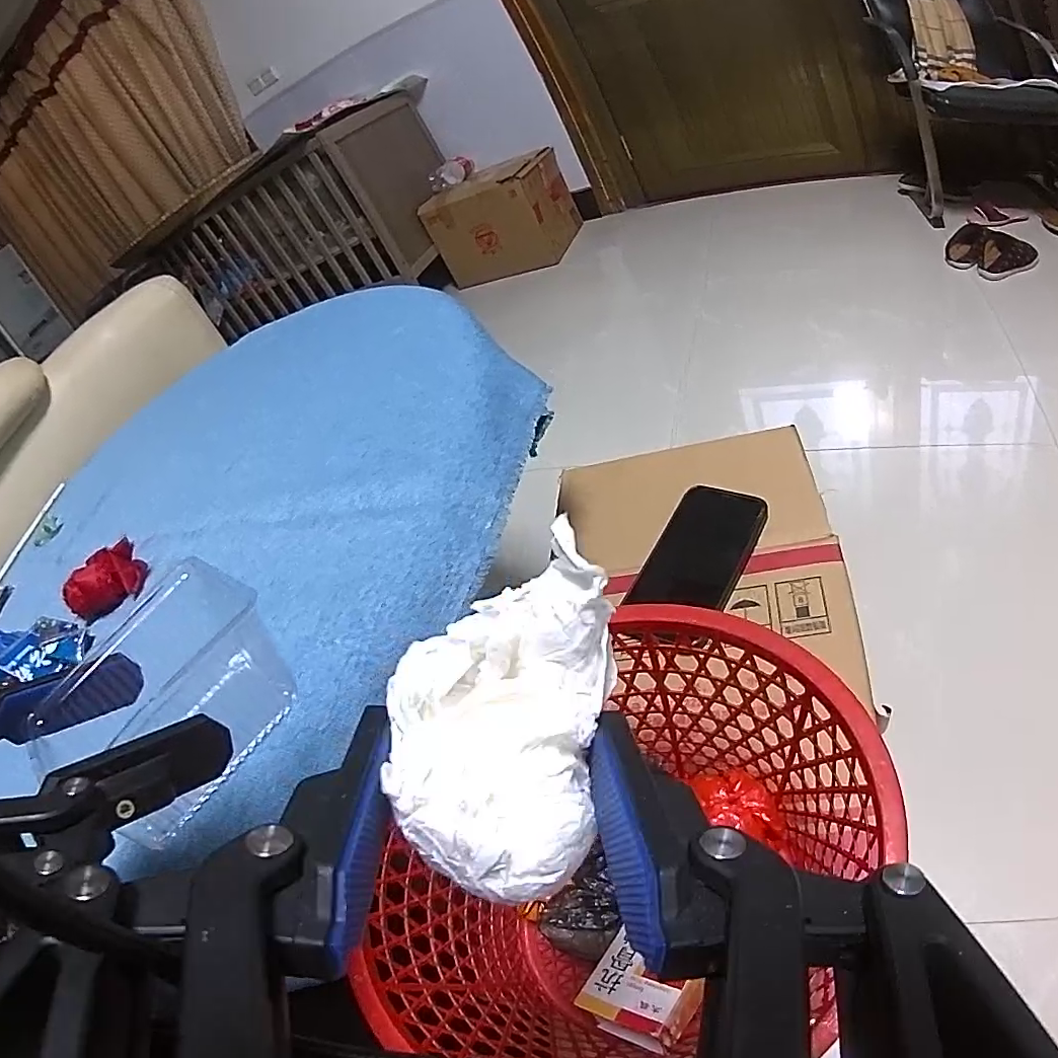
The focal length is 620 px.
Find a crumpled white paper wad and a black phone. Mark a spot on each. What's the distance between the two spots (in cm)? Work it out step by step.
Crumpled white paper wad: pixel (500, 748), depth ≈ 10.5 cm
Black phone: pixel (707, 545), depth ≈ 44.5 cm
Difference across the image ≈ 17.0 cm
Depth difference = 44.5 - 10.5 = 34.0 cm
Total distance = √(difference across the image² + depth difference²) = √(17.0² + 34.0²) = 38.0 cm
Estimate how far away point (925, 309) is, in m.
1.138
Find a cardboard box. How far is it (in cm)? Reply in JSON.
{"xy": [660, 496], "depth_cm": 50.7}
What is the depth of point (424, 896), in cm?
27.4
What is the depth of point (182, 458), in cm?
60.0
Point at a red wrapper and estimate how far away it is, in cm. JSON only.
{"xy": [733, 799], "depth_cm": 29.1}
